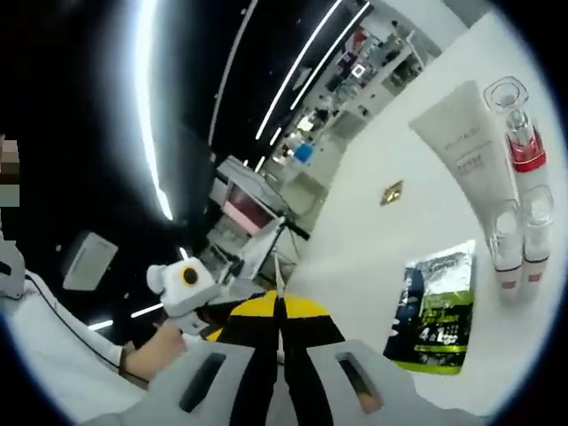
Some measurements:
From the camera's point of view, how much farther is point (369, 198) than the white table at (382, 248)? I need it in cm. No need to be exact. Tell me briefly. Just about 17 cm.
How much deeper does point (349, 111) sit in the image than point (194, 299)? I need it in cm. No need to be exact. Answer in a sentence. Depth difference is 146 cm.
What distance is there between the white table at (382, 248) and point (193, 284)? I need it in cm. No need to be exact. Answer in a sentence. They're about 33 cm apart.
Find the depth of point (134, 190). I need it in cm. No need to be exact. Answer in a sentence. It's 230 cm away.
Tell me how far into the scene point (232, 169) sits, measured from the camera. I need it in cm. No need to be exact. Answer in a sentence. Its depth is about 467 cm.
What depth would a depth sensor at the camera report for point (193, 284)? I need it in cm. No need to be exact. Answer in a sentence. It's about 21 cm away.
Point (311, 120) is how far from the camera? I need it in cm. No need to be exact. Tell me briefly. About 467 cm.
